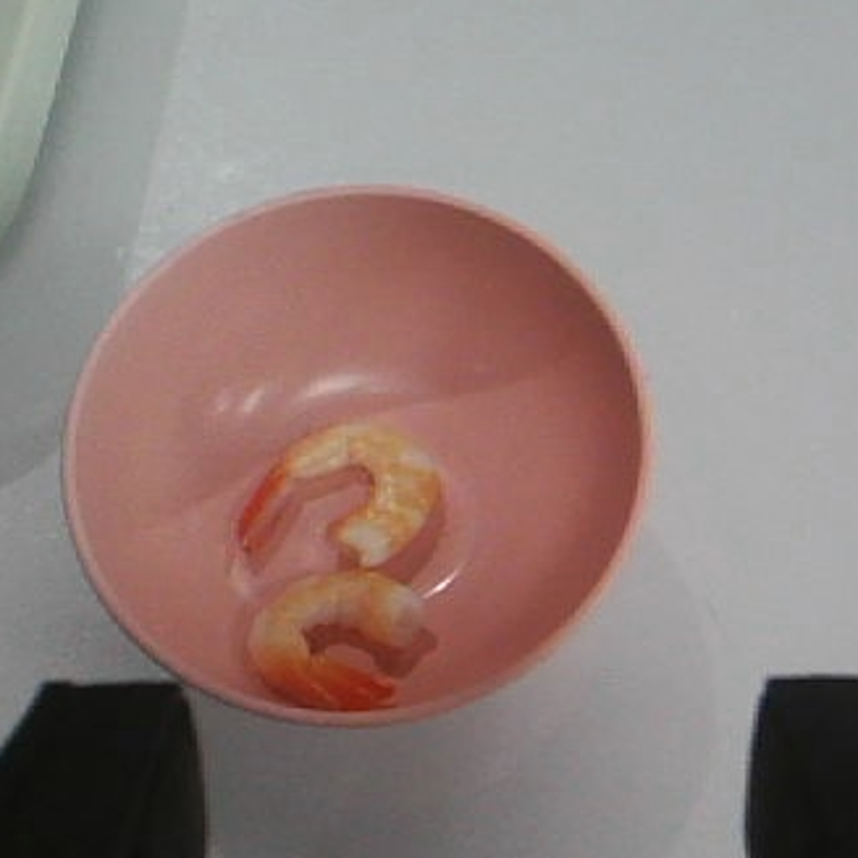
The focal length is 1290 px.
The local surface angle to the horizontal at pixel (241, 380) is 57°.
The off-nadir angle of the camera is 25°.
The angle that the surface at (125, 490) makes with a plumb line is 23°.
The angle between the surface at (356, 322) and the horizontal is 58°.
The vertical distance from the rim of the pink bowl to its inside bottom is 0.049 m.
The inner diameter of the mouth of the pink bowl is 0.127 m.
